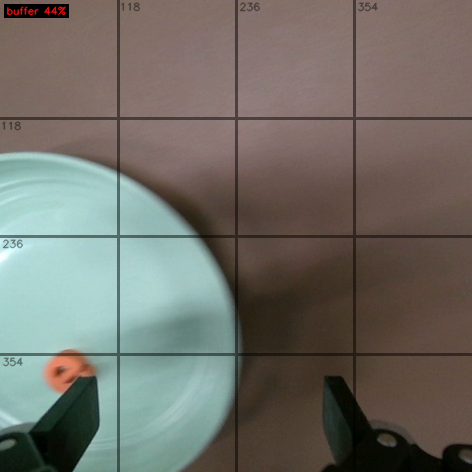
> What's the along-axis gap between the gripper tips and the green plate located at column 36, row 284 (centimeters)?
5.1
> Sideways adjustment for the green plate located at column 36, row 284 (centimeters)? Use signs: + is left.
10.1
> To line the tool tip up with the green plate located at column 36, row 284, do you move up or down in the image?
up
